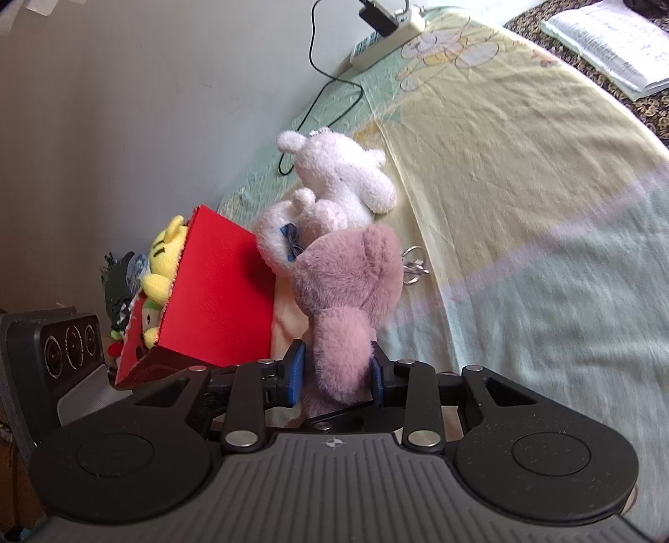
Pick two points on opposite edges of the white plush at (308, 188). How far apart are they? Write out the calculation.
True span ≈ 13.9 cm
Opposite edges: (259, 220), (372, 149)
Span in pixels = √((372 − 259)² + (220 − 149)²) = 133 px
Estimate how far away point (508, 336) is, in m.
0.163
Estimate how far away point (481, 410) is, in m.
0.064
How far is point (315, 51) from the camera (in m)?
0.540
